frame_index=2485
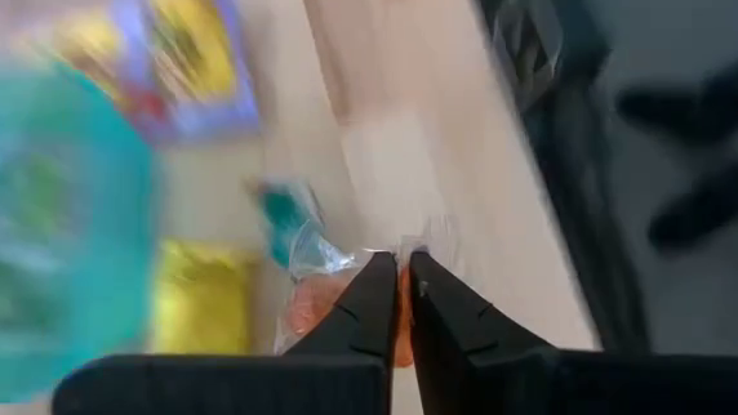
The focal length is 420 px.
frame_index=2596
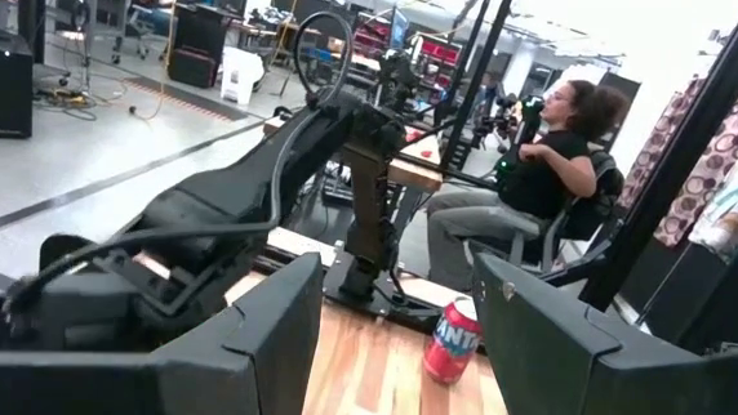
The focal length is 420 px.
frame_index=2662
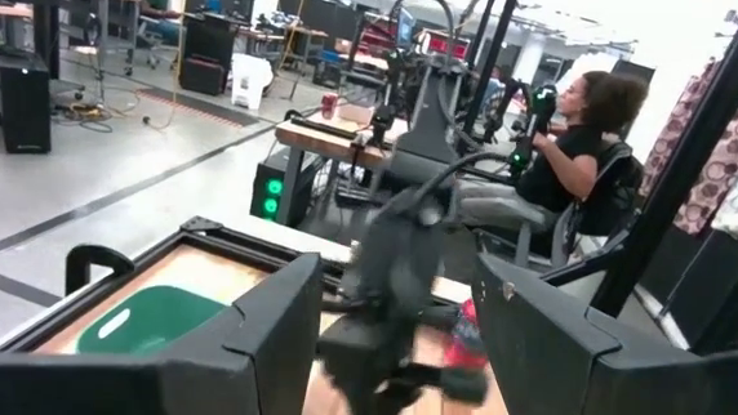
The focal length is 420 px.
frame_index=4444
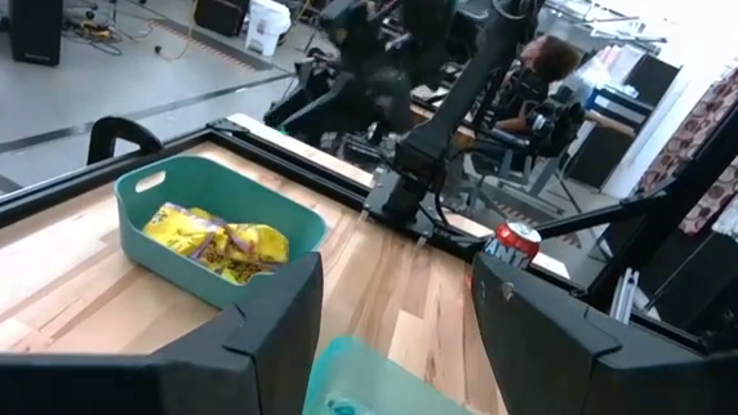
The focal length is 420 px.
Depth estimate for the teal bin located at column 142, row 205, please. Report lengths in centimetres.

Along the camera's viewing axis, the teal bin located at column 142, row 205 is 46.0 centimeters out.

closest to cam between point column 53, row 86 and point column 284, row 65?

In the comparison between point column 53, row 86 and point column 284, row 65, the closer to the camera is point column 53, row 86.

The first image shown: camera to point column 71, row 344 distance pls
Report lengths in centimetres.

Looking through the camera, point column 71, row 344 is about 19.8 centimeters away.

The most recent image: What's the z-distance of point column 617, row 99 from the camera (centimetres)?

From the look of it, point column 617, row 99 is 388.0 centimeters from the camera.

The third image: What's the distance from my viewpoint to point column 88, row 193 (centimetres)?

The range from the camera to point column 88, row 193 is 260.0 centimeters.

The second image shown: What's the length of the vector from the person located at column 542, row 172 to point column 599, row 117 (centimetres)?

Straight-line distance, the person located at column 542, row 172 to point column 599, row 117: 35.4 centimeters.

